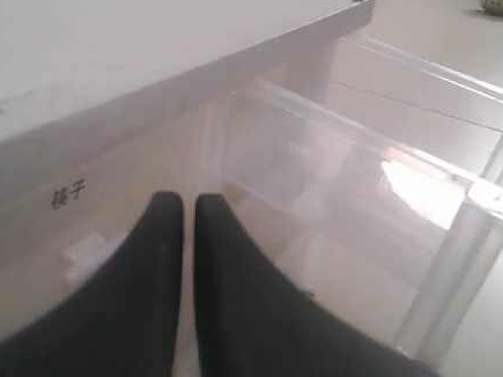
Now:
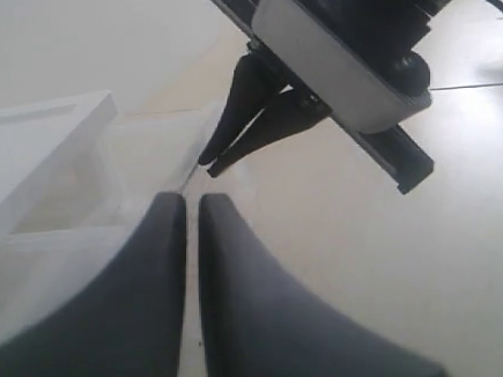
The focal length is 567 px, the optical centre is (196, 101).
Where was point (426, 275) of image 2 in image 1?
[483, 288]
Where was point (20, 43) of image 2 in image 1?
out of view
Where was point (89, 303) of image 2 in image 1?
on the gripper
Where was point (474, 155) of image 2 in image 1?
out of view
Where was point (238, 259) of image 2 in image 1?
on the gripper
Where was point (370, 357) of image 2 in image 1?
on the gripper
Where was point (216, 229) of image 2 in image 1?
on the gripper
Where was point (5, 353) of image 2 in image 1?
on the gripper
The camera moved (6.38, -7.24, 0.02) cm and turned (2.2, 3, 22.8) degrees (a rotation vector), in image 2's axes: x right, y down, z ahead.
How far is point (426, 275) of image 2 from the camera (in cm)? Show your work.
Match in image 1: (483, 288)
Lens distortion: small
Corrected for the turn = (483, 288) rotated by (-2.2, -3, -22.8) degrees = (502, 188)
Shift in y = 188 − 275 = -87 px
Pixels from centre = 188 − 101 = 87 px
Depth = (focal length × move down − pixels from centre × move ahead) / shift = (567 × (-7.24) − 87 × 0.02) / (-87) = (-4105.08 − 1.74) / (-87) = -4106.82 / (-87) = 47.2 cm
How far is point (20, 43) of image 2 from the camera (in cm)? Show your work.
Match in image 1: out of view, so can't triangulate
Estimated depth ≈ 71.8 cm
